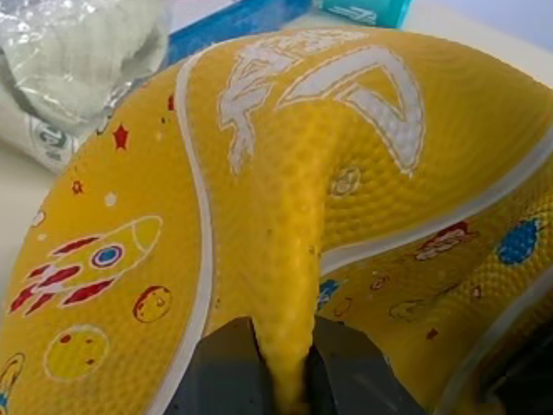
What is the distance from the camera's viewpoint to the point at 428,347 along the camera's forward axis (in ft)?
0.499

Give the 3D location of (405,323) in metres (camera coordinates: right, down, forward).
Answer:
(0.028, 0.025, 0.146)

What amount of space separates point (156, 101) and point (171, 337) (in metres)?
0.055

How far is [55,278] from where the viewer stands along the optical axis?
14.1 centimetres

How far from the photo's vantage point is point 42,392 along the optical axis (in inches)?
4.70

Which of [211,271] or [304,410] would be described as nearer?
[304,410]

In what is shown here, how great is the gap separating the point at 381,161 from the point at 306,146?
0.021m

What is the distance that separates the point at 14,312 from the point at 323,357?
0.093 m

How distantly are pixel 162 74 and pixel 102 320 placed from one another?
2.18 inches

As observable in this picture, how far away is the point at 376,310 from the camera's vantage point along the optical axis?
13.6 cm

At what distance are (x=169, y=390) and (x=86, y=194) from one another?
6.5 cm

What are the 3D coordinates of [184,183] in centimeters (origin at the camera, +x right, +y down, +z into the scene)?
(-1.8, -0.5, 12.6)

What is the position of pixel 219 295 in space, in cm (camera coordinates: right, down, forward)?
(-0.9, 1.4, 10.2)

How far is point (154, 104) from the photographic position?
141mm

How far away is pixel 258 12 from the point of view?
1.591ft

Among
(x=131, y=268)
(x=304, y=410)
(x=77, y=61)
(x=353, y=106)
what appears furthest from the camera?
(x=77, y=61)

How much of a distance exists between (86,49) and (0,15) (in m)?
0.040

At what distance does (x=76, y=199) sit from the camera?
0.503ft

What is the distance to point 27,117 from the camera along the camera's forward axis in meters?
0.302

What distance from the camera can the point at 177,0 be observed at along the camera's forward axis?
0.429 meters

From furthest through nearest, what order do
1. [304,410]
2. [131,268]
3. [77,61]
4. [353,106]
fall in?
[77,61]
[131,268]
[353,106]
[304,410]

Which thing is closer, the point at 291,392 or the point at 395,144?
the point at 291,392

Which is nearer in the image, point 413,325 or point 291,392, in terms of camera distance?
point 291,392
